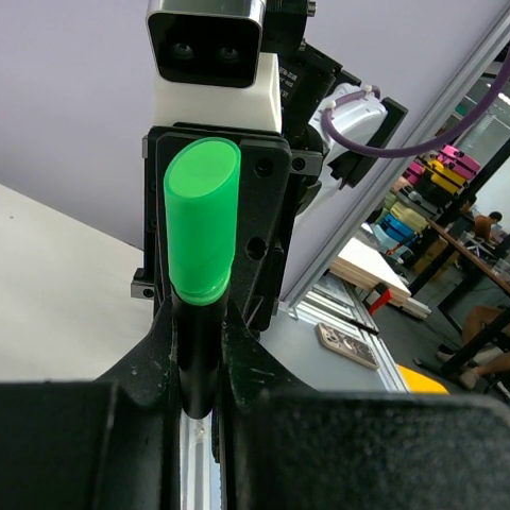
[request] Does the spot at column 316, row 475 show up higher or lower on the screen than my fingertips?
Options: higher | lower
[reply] lower
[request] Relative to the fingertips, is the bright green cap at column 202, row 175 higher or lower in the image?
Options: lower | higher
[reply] higher
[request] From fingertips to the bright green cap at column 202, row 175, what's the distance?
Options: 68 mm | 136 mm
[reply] 68 mm
